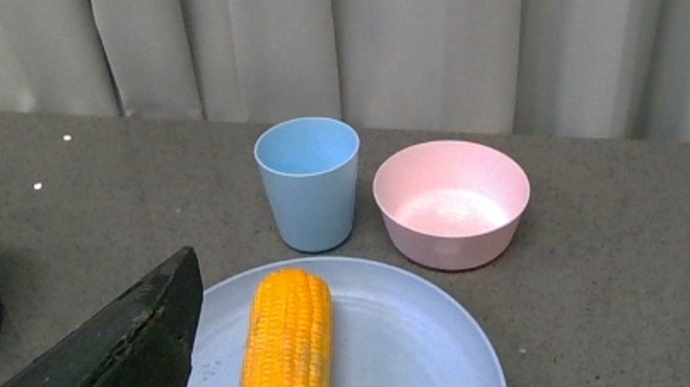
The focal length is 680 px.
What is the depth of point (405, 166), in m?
0.559
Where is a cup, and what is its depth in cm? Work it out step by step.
Location: (306, 181)
Edges: (263, 184), (356, 184)
Size in the image = 356 - 263 = 93 px
Real size ~ 6.7 cm
Distance = focal length * real size / size in the image = 680 * 6.7 / 93 = 49.0 cm
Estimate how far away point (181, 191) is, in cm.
59.1
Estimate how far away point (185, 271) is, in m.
0.094
